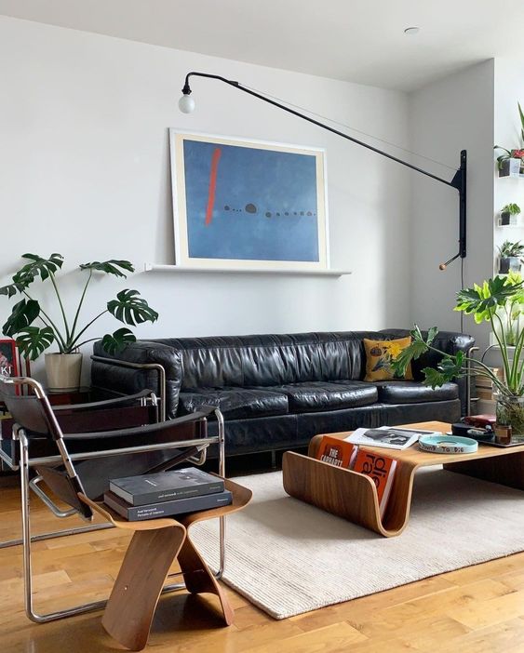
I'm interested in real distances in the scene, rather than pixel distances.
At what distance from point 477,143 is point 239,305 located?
2.24 meters

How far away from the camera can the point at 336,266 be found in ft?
18.6

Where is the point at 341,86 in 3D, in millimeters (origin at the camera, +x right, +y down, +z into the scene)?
(640, -1946, 5699)

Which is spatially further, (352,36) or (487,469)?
(352,36)

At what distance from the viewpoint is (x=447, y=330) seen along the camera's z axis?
5.78m

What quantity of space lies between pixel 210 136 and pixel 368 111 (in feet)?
5.01

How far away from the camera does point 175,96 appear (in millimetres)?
4953

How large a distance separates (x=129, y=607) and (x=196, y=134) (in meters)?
3.65

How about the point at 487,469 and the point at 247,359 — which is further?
the point at 247,359

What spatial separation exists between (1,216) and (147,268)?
988 mm

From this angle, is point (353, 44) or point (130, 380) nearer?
point (130, 380)

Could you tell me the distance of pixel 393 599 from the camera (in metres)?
2.37

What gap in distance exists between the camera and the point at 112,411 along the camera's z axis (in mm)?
2930

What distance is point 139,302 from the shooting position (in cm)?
432

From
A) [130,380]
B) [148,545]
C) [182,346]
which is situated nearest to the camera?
[148,545]

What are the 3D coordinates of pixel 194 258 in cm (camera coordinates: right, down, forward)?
(-48, -48, 497)

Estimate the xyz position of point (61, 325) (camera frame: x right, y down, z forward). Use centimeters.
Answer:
(-130, -1, 457)

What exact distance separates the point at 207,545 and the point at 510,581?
117cm

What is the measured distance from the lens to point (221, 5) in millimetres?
4270

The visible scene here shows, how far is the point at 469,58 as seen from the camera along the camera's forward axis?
5.27 m

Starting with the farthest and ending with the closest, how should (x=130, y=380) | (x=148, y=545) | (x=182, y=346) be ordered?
(x=182, y=346), (x=130, y=380), (x=148, y=545)

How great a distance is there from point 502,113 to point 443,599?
13.5 ft

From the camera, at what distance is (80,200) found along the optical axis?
464 centimetres
